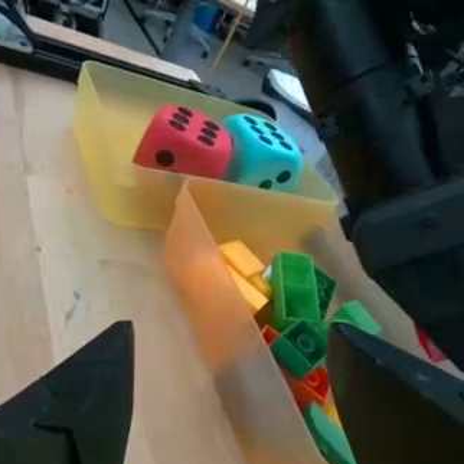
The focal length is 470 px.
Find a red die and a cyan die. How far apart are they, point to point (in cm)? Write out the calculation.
Red die: at (186, 144), depth ≈ 40.5 cm
Cyan die: at (267, 160), depth ≈ 46.9 cm
Gap across the image ≈ 8.0 cm
Depth gap = 46.9 - 40.5 = 6.4 cm
Total distance = √(gap across the image² + depth gap²) = √(8.0² + 6.4²) = 10.2 cm
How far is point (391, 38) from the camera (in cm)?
22.7
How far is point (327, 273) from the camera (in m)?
0.481
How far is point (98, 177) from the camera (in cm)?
41.3
